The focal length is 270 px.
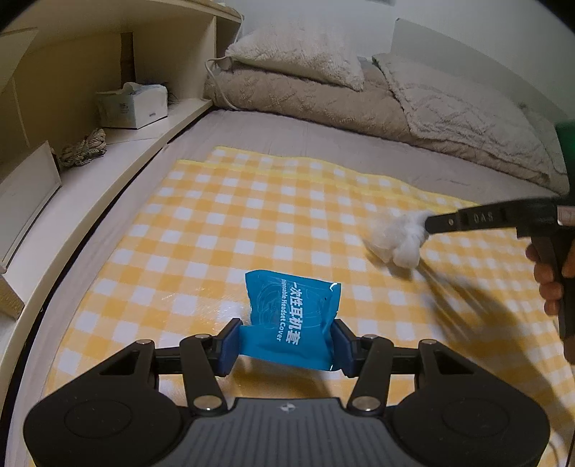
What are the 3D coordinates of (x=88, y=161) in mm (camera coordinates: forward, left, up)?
(317, 316, 161)

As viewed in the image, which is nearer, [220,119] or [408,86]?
[220,119]

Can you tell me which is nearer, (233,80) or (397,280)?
(397,280)

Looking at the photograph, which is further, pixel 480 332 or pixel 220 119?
pixel 220 119

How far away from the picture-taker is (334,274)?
0.257 m

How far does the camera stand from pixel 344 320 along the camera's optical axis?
221 millimetres

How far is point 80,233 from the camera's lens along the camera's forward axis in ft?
0.729

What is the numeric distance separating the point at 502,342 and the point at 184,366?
318 millimetres

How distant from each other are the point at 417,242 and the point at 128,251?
0.280 m

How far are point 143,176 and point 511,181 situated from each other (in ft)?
3.129

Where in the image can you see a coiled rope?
[84, 147]

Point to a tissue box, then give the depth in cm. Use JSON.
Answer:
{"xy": [133, 104], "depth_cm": 37.8}

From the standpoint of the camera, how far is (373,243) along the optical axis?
28.7 centimetres

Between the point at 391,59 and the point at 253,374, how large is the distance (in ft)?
3.193

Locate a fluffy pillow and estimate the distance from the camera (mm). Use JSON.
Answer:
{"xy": [302, 50], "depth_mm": 519}

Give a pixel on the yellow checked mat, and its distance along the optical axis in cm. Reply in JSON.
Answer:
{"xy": [222, 222], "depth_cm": 28.2}

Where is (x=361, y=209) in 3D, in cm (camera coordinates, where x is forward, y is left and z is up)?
(34.6, -9.9, 7.1)

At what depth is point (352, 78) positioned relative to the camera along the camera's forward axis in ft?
1.897

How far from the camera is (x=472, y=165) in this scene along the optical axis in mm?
608

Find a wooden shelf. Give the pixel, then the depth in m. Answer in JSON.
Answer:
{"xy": [118, 143], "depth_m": 0.365}

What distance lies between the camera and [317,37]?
1.759 feet

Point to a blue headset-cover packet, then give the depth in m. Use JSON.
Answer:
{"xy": [293, 316], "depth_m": 0.139}

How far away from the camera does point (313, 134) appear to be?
0.536m
